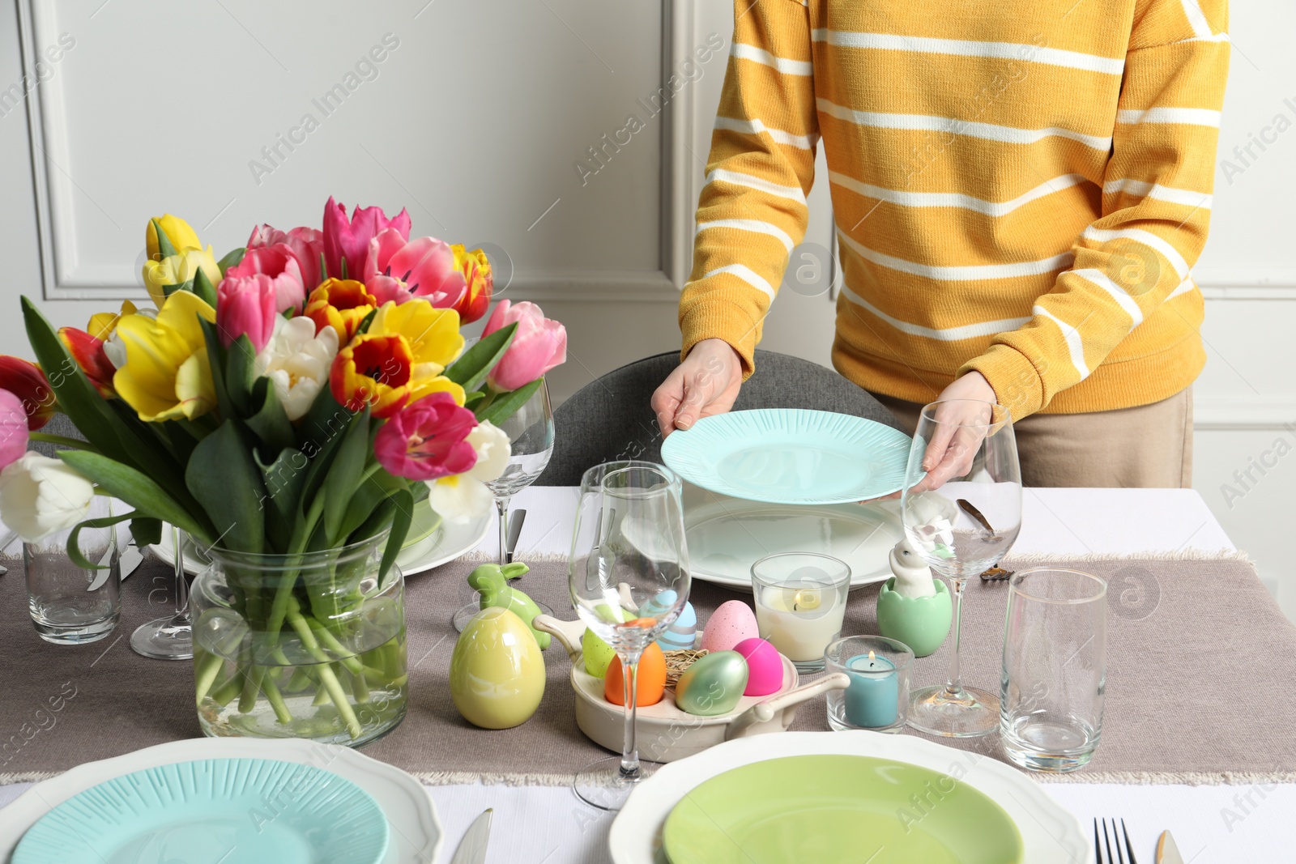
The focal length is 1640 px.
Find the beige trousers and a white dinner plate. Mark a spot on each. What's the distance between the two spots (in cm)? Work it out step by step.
Beige trousers: at (1099, 444), depth ≈ 180.1 cm
White dinner plate: at (406, 561), depth ≈ 128.5 cm
Difference in the image plane ≈ 69.1 cm
Depth difference = 180.1 - 128.5 = 51.6 cm
Total distance = √(difference in the image plane² + depth difference²) = √(69.1² + 51.6²) = 86.2 cm
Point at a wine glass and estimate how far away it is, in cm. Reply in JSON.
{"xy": [622, 587], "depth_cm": 98.4}
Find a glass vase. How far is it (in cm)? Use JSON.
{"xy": [301, 645], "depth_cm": 102.4}
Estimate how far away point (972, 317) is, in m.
1.762
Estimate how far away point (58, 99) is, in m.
2.307
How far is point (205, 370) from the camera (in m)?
0.950
